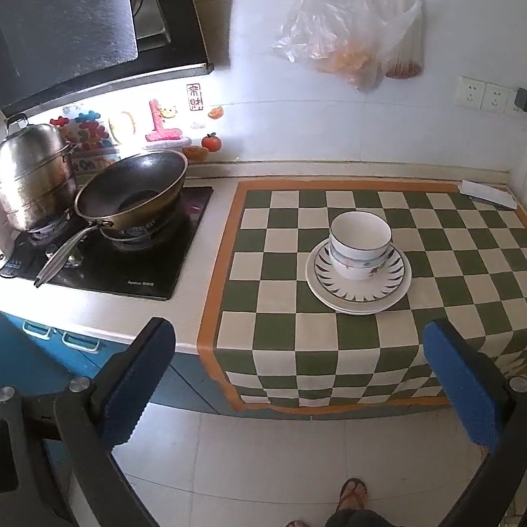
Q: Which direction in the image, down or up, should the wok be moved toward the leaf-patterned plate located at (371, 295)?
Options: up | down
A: down
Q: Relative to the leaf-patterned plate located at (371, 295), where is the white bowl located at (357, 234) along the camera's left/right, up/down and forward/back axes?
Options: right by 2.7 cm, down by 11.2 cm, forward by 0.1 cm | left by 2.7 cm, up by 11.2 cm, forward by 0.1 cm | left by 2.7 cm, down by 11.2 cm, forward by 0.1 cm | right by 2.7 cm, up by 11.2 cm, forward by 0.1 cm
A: left by 2.7 cm, up by 11.2 cm, forward by 0.1 cm
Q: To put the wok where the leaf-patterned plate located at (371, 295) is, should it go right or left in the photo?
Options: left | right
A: right
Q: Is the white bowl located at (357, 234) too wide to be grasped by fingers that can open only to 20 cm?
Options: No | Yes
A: No
